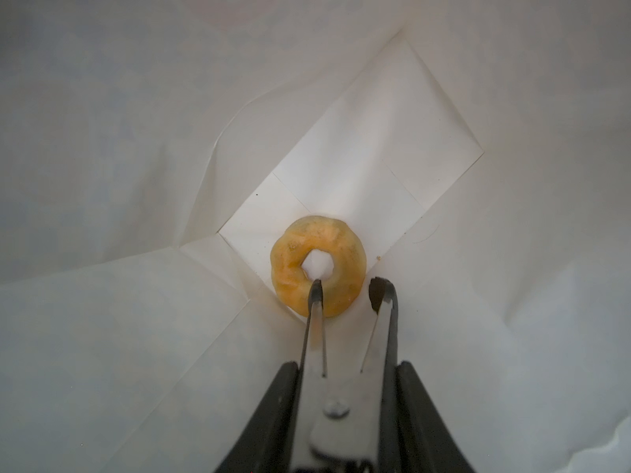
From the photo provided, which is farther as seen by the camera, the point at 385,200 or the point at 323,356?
the point at 385,200

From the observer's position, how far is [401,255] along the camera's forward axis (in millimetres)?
219

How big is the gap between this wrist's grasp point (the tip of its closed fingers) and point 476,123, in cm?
20.8

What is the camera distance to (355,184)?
24.0 centimetres

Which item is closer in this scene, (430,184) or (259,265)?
(430,184)

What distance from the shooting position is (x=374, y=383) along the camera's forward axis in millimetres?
81

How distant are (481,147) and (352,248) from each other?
138 mm

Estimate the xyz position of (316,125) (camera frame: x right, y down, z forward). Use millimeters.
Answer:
(3, -96, 241)

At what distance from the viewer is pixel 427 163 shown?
0.23 m

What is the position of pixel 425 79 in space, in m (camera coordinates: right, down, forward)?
(0.094, -0.123, 0.209)

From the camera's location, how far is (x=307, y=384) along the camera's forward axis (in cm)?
8.0

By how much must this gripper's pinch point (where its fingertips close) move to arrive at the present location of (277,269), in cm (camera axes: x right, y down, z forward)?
(-4.0, -2.4, 12.6)

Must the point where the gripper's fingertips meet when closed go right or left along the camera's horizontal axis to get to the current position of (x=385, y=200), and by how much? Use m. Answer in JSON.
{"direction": "right", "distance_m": 0.056}

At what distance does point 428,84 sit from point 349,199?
0.11 metres

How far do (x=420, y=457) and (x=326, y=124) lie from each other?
0.23 metres

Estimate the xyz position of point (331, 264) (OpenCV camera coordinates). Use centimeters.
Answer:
(1.5, 2.2, 23.0)

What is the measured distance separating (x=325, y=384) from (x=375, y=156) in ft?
0.64

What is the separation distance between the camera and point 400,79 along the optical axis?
0.706 ft

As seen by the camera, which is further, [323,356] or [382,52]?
[382,52]

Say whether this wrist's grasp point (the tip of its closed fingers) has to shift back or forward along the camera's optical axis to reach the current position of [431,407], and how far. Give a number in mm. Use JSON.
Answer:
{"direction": "back", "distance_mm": 25}

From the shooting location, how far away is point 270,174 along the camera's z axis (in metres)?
0.26

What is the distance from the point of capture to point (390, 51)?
212mm

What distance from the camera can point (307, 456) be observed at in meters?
0.06

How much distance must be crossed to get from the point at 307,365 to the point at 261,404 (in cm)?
1.7

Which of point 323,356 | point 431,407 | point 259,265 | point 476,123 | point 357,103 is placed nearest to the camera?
point 431,407

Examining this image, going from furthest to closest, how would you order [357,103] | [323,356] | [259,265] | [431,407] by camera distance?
[259,265], [357,103], [323,356], [431,407]

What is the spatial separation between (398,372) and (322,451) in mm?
34
